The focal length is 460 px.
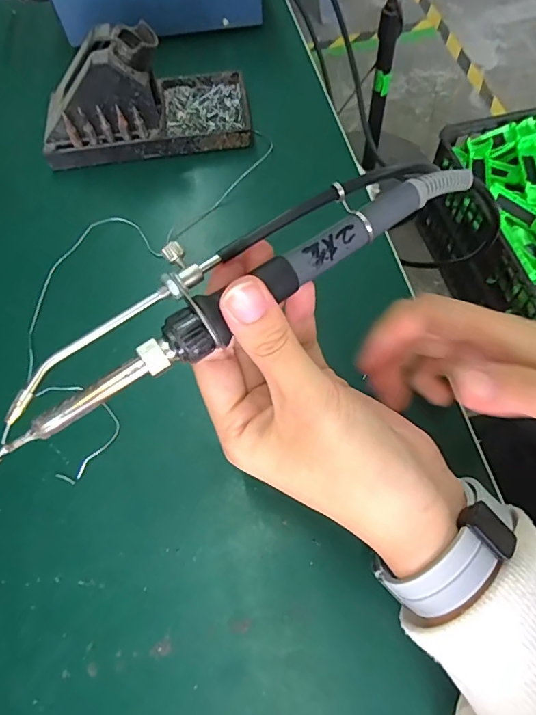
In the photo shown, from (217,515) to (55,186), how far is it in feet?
0.927

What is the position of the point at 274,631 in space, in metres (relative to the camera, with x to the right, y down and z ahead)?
(0.003, 0.133, 0.222)

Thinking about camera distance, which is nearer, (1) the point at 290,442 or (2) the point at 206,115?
(1) the point at 290,442

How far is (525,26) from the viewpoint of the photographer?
1615 millimetres

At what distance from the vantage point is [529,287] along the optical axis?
2.810 ft

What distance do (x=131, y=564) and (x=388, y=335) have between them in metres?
0.174

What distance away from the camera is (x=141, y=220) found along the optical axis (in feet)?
1.102

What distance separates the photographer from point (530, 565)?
0.540ft

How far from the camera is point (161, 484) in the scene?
0.253 meters

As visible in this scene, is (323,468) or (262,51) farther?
(262,51)

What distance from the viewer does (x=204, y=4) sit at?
15.97 inches

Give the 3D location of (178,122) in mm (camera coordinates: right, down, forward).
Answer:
(-72, -190, 370)

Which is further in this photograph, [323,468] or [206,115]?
[206,115]

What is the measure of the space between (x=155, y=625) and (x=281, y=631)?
0.202 feet

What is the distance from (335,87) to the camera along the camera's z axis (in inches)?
61.68

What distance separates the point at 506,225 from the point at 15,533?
0.999m

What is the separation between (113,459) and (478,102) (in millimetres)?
1669

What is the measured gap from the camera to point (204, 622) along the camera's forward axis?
0.736ft

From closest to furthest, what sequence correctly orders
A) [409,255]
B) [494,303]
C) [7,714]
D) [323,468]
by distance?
[323,468], [7,714], [494,303], [409,255]

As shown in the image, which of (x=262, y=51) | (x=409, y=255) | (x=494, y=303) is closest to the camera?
(x=262, y=51)

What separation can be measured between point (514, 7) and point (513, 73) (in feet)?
1.282

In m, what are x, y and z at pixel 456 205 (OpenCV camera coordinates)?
(0.428, -0.346, 1.044)

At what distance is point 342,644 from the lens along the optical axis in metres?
0.219
